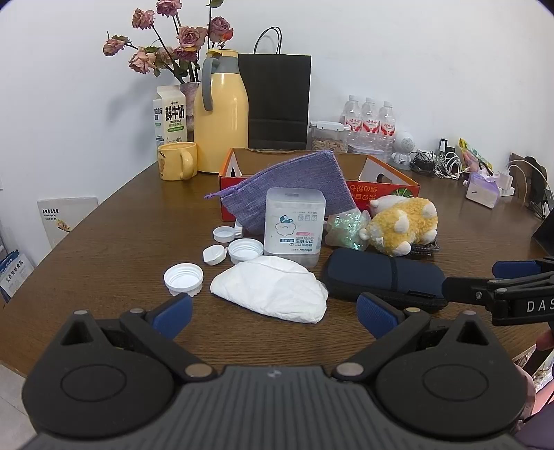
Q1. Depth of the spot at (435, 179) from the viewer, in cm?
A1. 74.8 centimeters

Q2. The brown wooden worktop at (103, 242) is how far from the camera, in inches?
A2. 12.7 inches

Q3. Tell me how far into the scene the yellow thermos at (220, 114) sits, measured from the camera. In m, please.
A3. 0.550 meters

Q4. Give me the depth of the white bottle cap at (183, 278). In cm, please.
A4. 24.7 centimeters

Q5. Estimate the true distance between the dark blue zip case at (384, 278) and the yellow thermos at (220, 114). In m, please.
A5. 0.504 meters

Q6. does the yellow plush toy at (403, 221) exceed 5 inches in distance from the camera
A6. Yes

